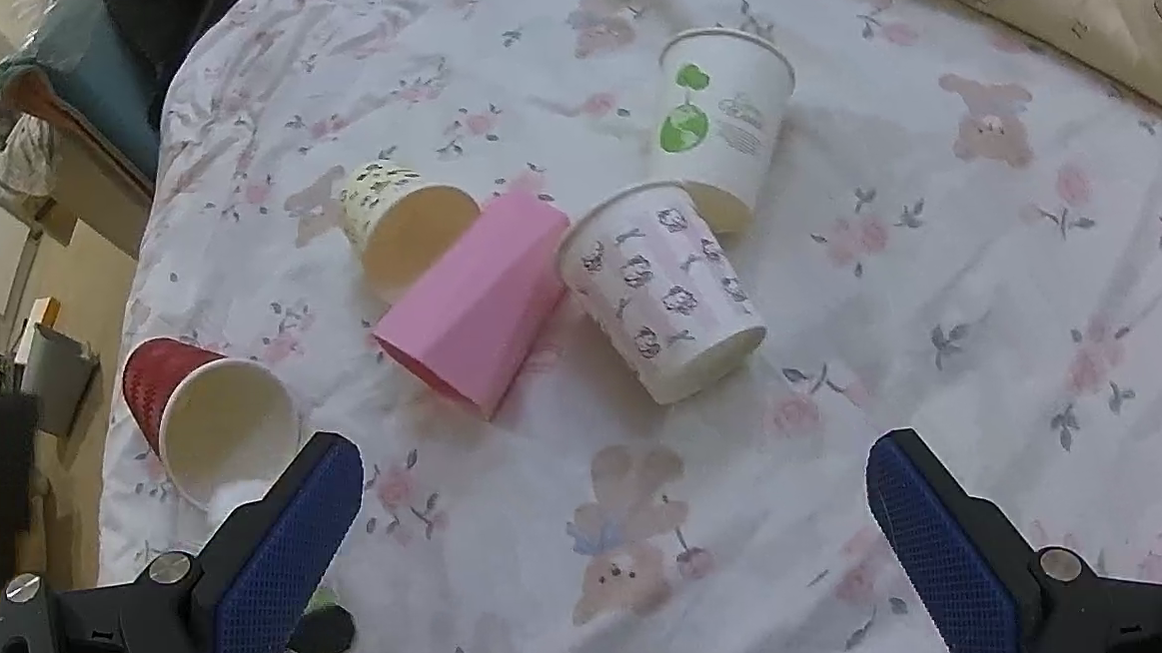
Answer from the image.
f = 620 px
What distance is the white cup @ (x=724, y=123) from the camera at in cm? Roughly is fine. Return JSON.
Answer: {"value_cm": 27}
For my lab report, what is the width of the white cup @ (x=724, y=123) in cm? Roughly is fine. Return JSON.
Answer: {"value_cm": 6}
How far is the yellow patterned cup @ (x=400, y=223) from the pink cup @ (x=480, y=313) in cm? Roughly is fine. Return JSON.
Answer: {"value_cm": 7}
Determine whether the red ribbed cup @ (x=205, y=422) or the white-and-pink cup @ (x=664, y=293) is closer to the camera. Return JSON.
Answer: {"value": "white-and-pink cup"}
